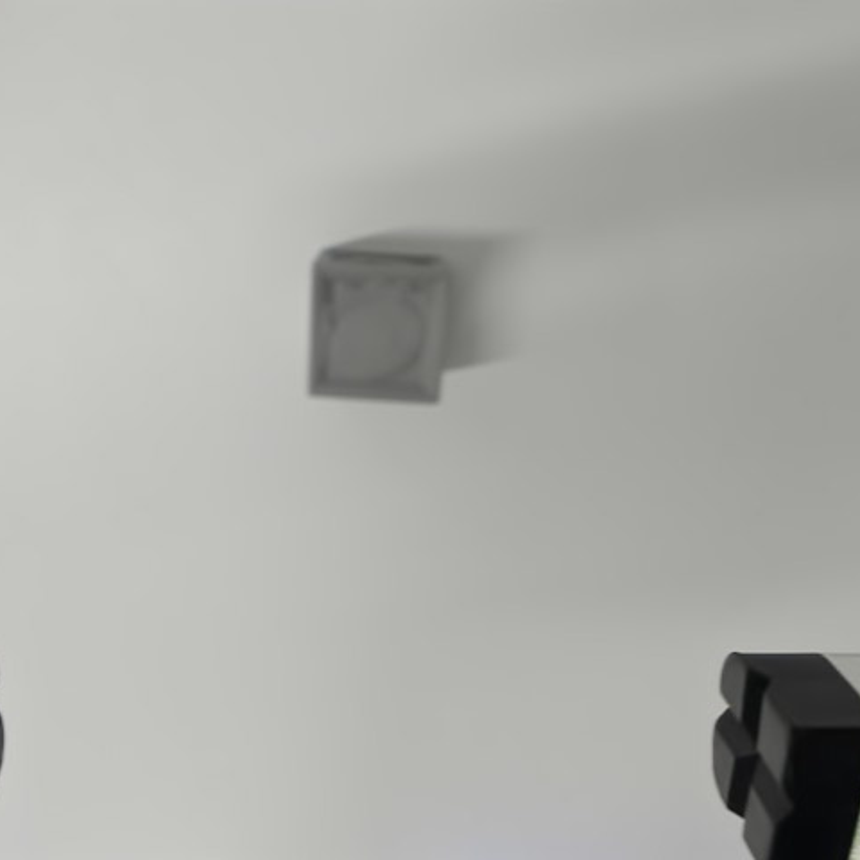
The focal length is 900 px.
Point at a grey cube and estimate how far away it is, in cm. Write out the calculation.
Location: (377, 303)
Edges: (314, 320), (445, 328)
Size in the image = sqrt((445 - 314)^2 + (328 - 320)^2) = 131 px
Real size ≈ 5.1 cm
Depth = focal length * real size / size in the image = 900 * 5.1 / 131 = 35.0 cm
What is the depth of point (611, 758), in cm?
47.0
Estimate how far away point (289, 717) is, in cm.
46.4
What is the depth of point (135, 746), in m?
0.470
